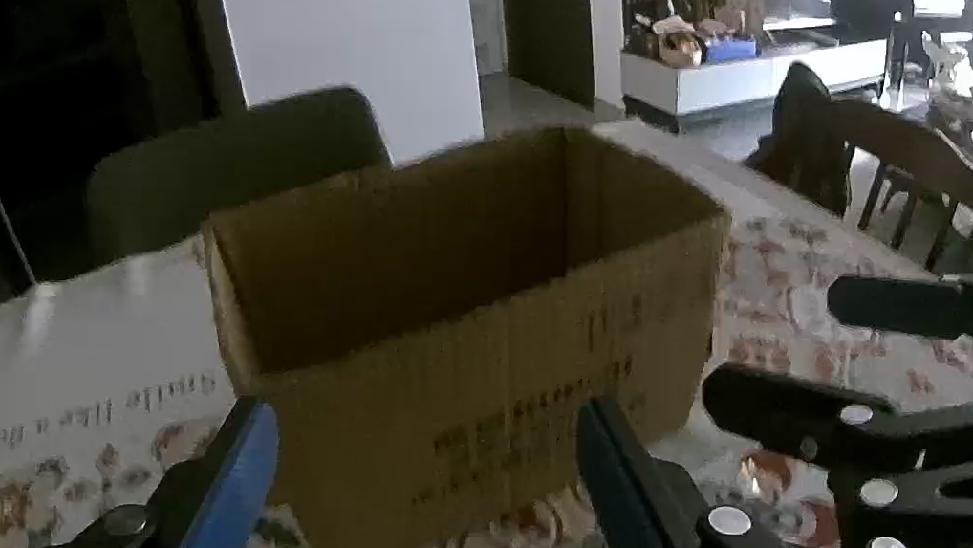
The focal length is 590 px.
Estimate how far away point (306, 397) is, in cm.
20.1
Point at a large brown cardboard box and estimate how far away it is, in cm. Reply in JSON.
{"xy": [488, 247], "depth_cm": 38.3}
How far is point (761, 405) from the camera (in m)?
0.116
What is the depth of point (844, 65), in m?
2.543
